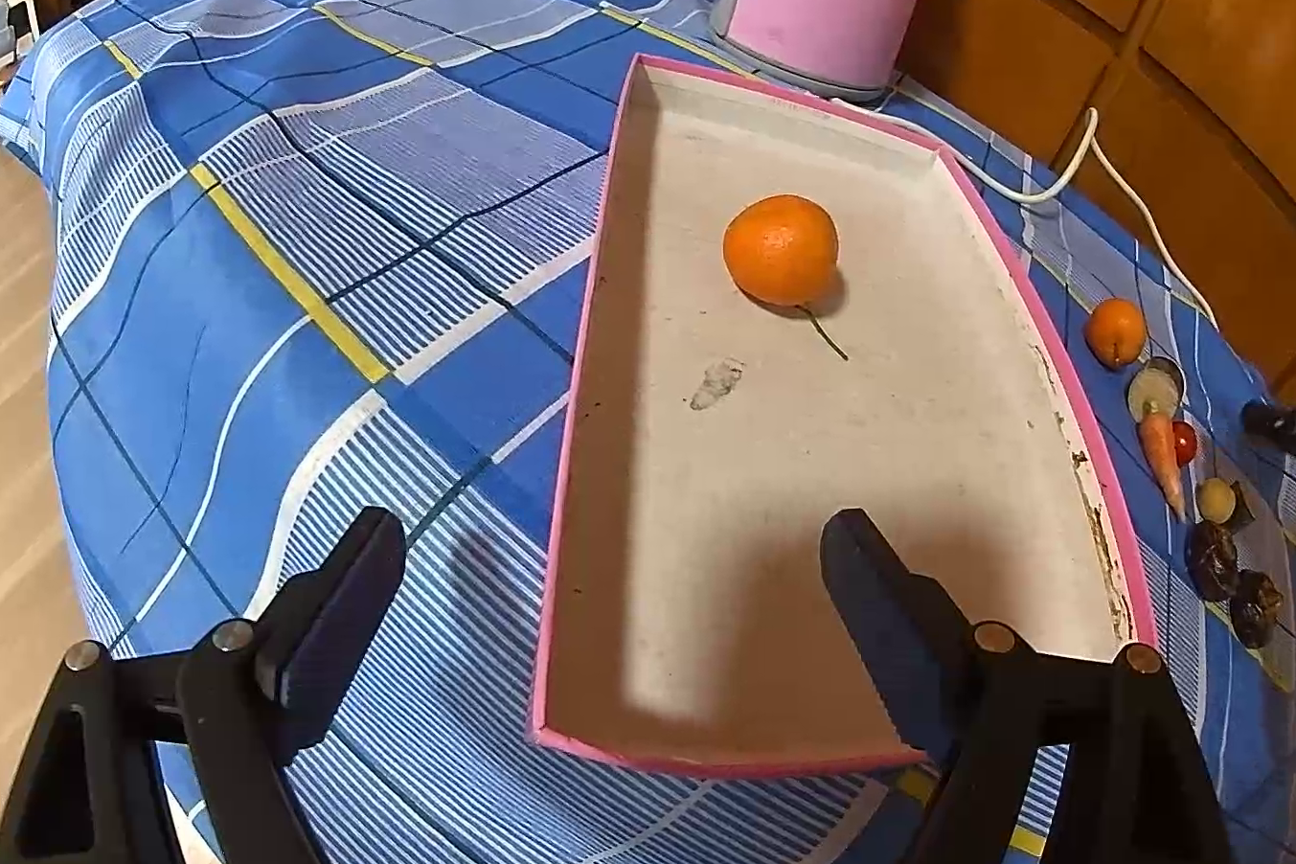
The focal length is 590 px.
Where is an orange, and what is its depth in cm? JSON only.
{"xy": [784, 240], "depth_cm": 18.3}
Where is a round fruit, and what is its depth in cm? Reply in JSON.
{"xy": [1113, 331], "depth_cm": 23.2}
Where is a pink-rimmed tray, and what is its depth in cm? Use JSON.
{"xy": [693, 647], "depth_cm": 12.4}
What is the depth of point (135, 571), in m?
0.152
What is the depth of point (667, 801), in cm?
10.9
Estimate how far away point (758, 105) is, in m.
0.285
